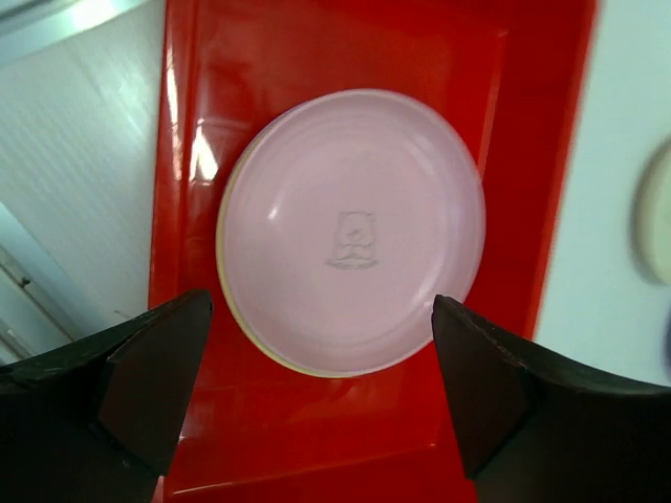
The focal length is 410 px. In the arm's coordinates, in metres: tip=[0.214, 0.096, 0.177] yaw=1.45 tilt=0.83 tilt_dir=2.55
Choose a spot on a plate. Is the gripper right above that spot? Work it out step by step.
Plate: pixel (350, 222)
Where the gripper would land: (237, 251)
Gap right in the picture ≈ 0.089 m
Gap up in the picture ≈ 0.015 m
Picture right, in the arm's axes = (cos(yaw), sin(yaw)) = (cos(1.45), sin(1.45)) = (0.121, 0.993)
Picture up, in the arm's axes = (-sin(yaw), cos(yaw)) = (-0.993, 0.121)
Move = gap right * picture right + gap up * picture up = 0.089 * (0.121, 0.993) + 0.015 * (-0.993, 0.121) = (-0.004, 0.090) m
New position = tip + move = (0.214, 0.096) + (-0.004, 0.090) = (0.210, 0.186) m
Length of the move = sqrt((-0.004)^2 + 0.090^2) = 0.090 m
Lined up (within 0.02 m)? 0.090 >= 0.02, so no
